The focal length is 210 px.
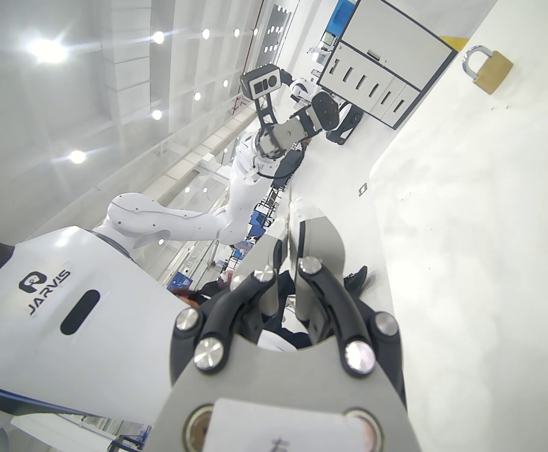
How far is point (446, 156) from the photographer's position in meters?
0.298

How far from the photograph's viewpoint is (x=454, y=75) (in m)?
0.350

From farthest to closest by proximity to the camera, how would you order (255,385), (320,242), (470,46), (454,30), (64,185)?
(64,185) > (454,30) > (470,46) > (320,242) > (255,385)

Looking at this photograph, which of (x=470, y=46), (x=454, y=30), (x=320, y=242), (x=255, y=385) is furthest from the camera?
(x=454, y=30)

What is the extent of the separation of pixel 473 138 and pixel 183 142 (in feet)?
17.266

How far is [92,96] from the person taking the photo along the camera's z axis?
2.728 meters

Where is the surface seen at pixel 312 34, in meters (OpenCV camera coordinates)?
(0.797, -4.084, 4.557)

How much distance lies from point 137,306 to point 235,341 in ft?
1.274

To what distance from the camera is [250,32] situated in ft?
15.832

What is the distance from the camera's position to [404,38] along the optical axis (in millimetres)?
1452

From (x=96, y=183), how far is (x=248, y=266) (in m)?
4.464

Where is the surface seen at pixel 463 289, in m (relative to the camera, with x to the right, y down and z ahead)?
(0.189, 0.079, 0.199)

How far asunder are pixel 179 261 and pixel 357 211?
4.395 metres

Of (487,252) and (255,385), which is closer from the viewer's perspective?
(255,385)

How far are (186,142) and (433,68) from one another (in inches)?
184.25

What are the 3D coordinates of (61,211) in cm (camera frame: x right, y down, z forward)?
(-333.1, -1.2, 291.7)

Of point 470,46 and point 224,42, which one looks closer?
point 470,46

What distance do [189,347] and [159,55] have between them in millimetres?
4686

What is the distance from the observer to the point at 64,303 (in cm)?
27.4

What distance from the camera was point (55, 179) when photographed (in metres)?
2.724

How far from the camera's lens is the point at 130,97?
3215 mm

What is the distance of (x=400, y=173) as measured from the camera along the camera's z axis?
15.81 inches
